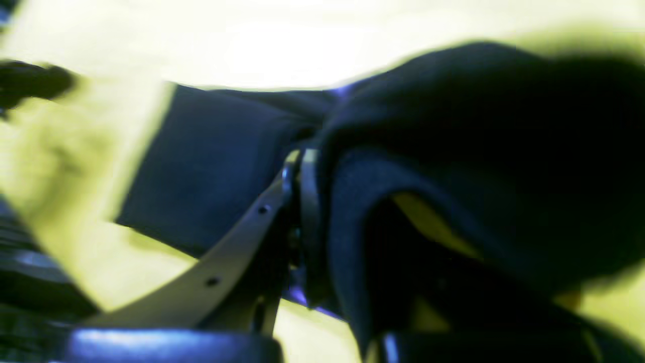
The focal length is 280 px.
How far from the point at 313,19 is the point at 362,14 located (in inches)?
2.17

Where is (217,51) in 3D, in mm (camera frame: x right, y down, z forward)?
(-129, -160, 338)

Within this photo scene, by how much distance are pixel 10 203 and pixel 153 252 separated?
261 mm

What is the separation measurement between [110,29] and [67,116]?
0.150 metres

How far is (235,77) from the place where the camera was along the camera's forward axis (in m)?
0.317

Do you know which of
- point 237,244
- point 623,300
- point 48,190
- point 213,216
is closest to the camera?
point 237,244

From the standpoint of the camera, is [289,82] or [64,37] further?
[64,37]

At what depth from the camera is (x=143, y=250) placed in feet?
0.919

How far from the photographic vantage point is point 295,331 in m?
0.218

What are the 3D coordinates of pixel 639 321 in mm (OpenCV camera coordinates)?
(195, 86, 165)

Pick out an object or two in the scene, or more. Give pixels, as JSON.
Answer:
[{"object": "dark cloth", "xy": [453, 151]}]

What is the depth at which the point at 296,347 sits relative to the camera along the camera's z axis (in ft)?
0.702

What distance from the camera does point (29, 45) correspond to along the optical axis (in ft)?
1.559

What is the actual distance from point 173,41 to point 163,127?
0.141 metres

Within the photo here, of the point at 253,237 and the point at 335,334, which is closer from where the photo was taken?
the point at 253,237

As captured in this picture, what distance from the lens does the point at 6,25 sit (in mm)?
527

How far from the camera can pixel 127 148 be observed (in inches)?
12.92

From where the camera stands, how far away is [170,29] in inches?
14.77
